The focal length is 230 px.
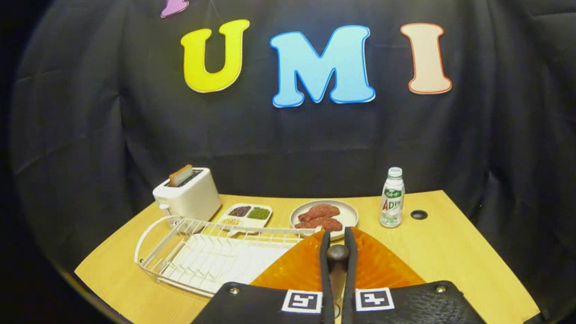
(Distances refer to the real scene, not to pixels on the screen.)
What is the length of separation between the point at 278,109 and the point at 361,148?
0.327 m

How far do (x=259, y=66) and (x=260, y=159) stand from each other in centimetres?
38.5

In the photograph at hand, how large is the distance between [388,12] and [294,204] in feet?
2.791

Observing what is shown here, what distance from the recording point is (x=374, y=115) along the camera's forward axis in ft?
2.256

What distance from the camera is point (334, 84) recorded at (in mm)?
685

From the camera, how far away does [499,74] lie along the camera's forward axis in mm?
487

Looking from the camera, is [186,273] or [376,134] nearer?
[186,273]

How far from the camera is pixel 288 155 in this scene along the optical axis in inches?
31.66

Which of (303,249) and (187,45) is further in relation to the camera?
(187,45)

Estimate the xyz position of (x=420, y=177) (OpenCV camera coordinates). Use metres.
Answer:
(0.474, 0.074, 0.720)

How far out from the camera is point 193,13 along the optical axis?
2.297 feet

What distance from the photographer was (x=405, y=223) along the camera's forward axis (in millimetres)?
567

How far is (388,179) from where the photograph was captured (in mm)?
525

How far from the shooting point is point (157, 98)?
850 millimetres

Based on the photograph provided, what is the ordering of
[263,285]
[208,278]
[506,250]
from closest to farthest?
[263,285] < [208,278] < [506,250]

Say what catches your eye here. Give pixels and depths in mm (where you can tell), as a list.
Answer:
- spoon (338, 260)
- dish rack (201, 256): 522 mm
- orange plate (298, 270)

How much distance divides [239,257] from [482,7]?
1.266 metres

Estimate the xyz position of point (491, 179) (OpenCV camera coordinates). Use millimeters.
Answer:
(809, 112, 638)
